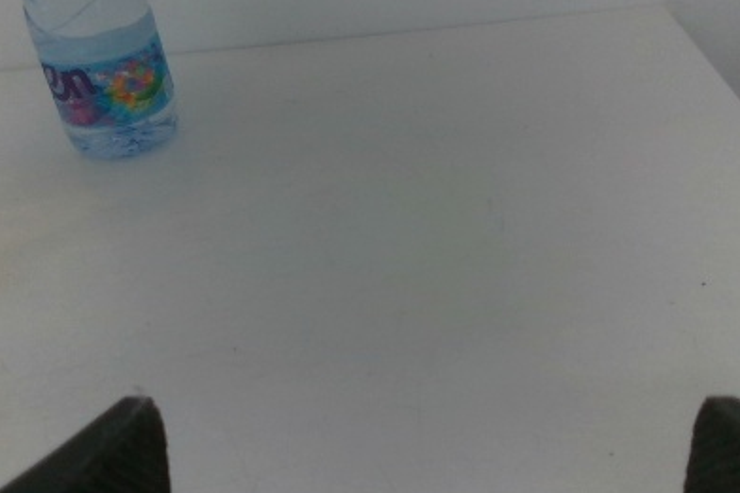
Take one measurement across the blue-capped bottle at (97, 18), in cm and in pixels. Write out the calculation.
True span ~ 6.3 cm
Edges: (33, 40), (145, 2)
Apparent span = sqrt((145 - 33)**2 + (40 - 2)**2) = 118 px
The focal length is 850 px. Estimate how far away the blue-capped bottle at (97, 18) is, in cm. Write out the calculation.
Depth = focal length * true span / apparent span = 850 * 6.3 / 118 = 45.4 cm
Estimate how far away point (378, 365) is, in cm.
33.7
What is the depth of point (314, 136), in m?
0.500
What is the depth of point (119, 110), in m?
0.475
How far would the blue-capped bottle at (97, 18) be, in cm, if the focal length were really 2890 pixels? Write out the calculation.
Depth = focal length * true span / apparent span = 2890 * 6.3 / 118 = 154.3 cm
